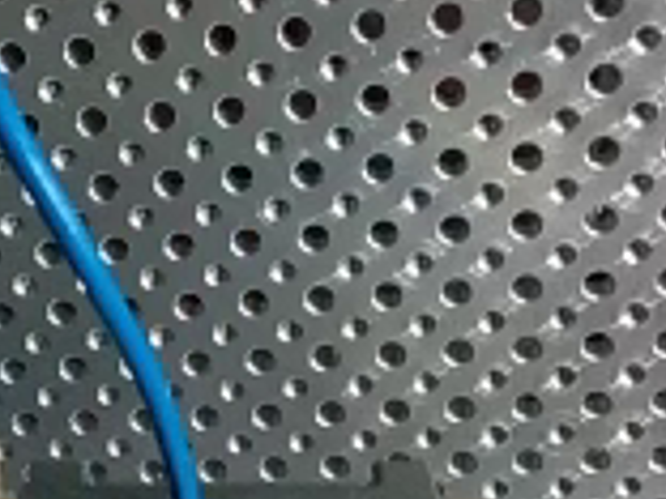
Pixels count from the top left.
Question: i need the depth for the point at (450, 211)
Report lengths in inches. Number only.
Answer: 14.7

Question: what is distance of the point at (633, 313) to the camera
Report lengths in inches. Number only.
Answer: 15.2

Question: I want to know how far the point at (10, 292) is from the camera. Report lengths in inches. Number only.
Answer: 15.4

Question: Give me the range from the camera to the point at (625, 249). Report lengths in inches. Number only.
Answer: 14.8

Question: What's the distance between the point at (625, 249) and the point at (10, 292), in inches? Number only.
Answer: 7.2

